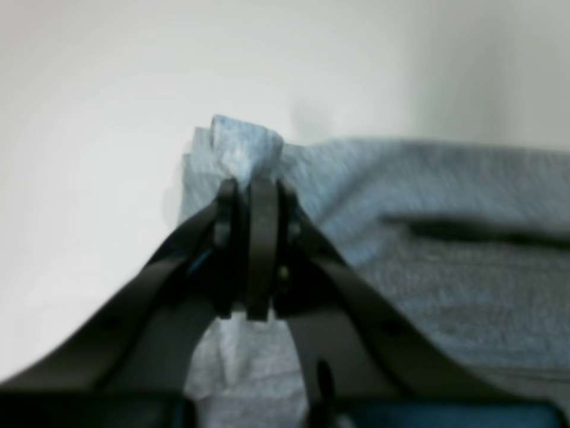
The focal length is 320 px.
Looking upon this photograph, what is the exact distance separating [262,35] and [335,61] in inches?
2.25

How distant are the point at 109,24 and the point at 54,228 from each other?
14.8 centimetres

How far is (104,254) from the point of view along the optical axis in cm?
19.8

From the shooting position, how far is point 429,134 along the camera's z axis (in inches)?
9.80

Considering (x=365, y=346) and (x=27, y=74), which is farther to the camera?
(x=27, y=74)

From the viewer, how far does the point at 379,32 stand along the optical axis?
0.832 ft

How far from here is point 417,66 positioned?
10.03 inches

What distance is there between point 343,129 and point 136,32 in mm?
163

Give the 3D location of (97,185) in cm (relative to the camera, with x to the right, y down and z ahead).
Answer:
(-12.4, -1.9, 20.4)

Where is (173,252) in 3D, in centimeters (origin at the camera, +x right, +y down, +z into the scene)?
(-3.0, 1.0, 8.3)

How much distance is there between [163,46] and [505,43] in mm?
266

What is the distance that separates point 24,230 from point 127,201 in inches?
2.64

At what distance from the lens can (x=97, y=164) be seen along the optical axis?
0.206 metres

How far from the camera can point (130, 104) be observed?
0.704 feet

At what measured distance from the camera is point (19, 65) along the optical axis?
0.673 ft

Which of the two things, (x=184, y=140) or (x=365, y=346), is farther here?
(x=184, y=140)

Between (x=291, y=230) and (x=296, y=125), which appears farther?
(x=296, y=125)

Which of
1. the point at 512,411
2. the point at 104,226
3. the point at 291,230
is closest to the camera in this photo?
the point at 512,411

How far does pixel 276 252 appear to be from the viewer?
96mm

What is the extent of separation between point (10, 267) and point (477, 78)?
0.357 m

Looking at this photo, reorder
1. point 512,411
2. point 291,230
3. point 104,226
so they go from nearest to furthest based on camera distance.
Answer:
point 512,411 < point 291,230 < point 104,226

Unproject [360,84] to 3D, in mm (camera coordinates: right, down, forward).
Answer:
(55, -96, 246)

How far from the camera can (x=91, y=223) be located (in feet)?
0.656
